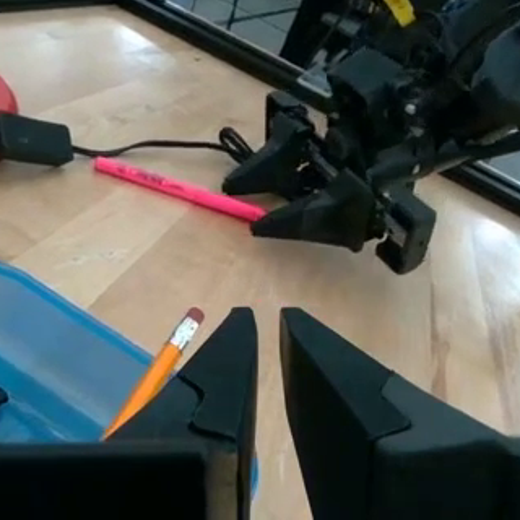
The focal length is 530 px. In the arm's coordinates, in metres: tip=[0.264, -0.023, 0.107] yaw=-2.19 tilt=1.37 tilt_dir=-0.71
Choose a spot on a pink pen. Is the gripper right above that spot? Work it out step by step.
Pink pen: at (186, 192)
Spot straight below the gripper: below the image
Gap right in the image: about 0.017 m
Gap up in the image: about 0.259 m
Image right, in the arm's axes = (cos(yaw), sin(yaw)) = (cos(-2.19), sin(-2.19)) = (-0.580, -0.814)
Image up, in the arm's axes = (-sin(yaw), cos(yaw)) = (0.814, -0.580)
Move = gap right * image right + gap up * image up = 0.017 * (-0.580, -0.814) + 0.259 * (0.814, -0.580) = (0.201, -0.164) m
Target = tip + move = (0.264, -0.023) + (0.201, -0.164) = (0.465, -0.187) m
Length of the move = sqrt(0.201^2 + (-0.164)^2) = 0.259 m
Lined up (within 0.02 m)? 0.259 >= 0.02, so no
